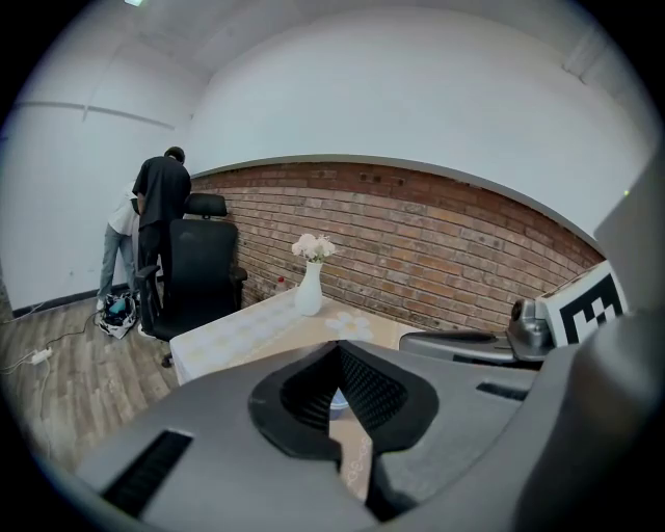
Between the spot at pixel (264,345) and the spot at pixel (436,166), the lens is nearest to the spot at pixel (264,345).
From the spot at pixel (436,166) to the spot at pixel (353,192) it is 0.417 m.
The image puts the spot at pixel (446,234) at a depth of 0.646 m.
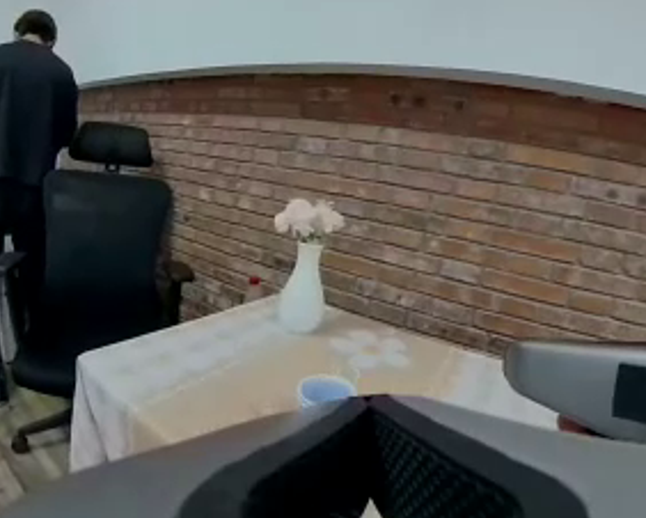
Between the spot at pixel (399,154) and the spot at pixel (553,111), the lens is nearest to the spot at pixel (553,111).
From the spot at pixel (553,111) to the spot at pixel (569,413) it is 0.929 m.
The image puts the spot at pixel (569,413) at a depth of 0.120 m.
